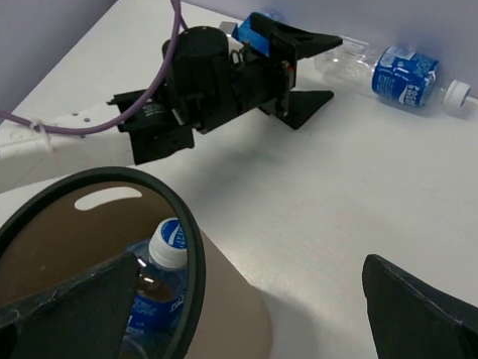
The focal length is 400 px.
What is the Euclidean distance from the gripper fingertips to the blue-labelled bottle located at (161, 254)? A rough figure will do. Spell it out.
Fourteen centimetres
